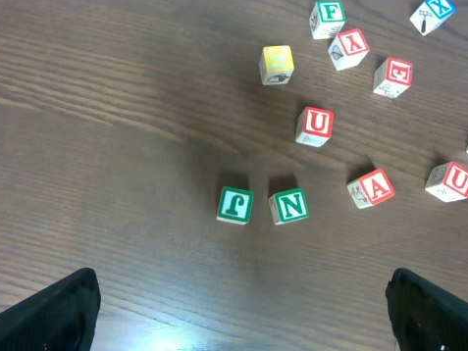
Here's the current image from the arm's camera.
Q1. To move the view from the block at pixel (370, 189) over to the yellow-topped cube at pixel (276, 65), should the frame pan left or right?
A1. left

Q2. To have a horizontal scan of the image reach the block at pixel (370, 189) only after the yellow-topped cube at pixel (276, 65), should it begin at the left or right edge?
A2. left

